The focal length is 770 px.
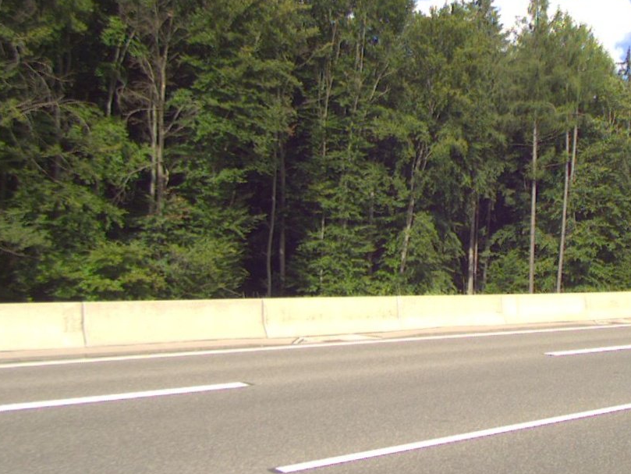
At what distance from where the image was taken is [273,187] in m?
52.8

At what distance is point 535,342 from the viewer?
589 inches

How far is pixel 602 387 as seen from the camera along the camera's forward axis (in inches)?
365

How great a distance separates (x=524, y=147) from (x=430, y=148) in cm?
2344

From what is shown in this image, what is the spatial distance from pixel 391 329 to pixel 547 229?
55.1m

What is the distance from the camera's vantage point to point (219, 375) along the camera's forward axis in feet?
34.8

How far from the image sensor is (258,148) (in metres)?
42.4

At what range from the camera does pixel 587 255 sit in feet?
197

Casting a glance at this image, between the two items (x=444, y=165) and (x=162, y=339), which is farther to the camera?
(x=444, y=165)

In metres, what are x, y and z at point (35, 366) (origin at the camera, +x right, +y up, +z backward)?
(-4.00, -1.81, -11.71)

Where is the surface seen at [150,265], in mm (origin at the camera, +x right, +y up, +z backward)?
(-7670, -1316, -37768)

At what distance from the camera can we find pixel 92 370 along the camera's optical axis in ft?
36.7

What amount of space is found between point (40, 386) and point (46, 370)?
1496mm

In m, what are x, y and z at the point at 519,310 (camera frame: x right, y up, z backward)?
(5.38, -1.86, -19.87)

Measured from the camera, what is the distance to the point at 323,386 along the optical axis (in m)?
9.41

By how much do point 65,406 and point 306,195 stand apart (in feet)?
147

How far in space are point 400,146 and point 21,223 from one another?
25424 mm

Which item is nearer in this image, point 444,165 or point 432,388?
point 432,388

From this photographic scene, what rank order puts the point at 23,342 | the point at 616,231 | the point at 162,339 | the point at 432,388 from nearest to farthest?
the point at 432,388 → the point at 23,342 → the point at 162,339 → the point at 616,231

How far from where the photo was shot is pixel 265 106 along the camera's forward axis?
40.1 m

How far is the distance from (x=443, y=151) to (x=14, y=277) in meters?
26.6

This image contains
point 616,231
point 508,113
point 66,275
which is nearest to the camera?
point 66,275

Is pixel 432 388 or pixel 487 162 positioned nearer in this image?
pixel 432 388
